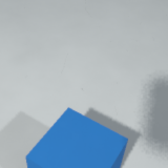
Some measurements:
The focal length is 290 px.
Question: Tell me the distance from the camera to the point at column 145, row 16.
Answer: 32 cm

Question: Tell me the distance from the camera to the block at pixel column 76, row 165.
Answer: 15 cm

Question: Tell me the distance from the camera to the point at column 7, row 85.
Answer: 24 cm

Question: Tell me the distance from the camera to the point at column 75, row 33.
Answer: 29 cm

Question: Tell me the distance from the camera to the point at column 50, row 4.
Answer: 33 cm

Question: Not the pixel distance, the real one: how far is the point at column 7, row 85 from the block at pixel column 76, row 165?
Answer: 11 cm

